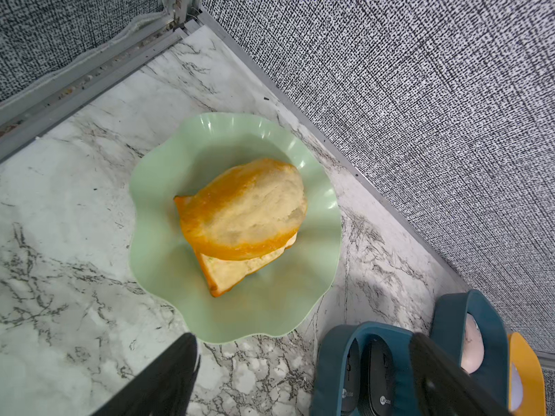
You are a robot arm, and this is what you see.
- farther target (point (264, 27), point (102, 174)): point (264, 27)
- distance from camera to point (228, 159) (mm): 278
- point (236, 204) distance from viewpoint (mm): 214
